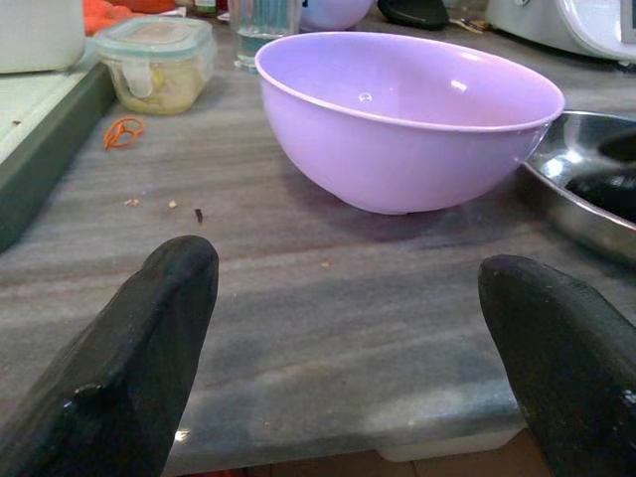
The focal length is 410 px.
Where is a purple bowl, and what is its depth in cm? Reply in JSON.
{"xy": [402, 124], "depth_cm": 14.3}
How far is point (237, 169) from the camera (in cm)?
23.0
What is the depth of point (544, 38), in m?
0.53
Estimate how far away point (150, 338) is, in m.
0.06
